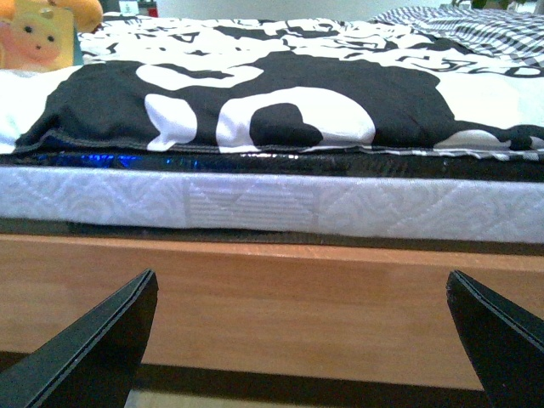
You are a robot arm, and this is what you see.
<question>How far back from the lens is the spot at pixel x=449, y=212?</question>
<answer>Its depth is about 26.1 centimeters.</answer>
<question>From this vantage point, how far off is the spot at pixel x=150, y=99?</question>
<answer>I'd say 26.6 centimeters.</answer>
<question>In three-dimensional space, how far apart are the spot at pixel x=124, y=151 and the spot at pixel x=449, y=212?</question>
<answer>About 25.5 centimeters.</answer>
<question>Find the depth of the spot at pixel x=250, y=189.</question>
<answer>The camera is 26.2 centimeters from the spot at pixel x=250, y=189.</answer>
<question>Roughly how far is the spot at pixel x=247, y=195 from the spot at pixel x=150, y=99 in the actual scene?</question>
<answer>10.8 centimeters</answer>
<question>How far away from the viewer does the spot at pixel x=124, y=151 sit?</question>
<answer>25.9 centimeters or so.</answer>
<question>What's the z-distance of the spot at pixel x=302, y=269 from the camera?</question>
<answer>I'd estimate 26.8 centimeters.</answer>
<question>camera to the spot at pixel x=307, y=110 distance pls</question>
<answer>Roughly 25.8 centimeters.</answer>
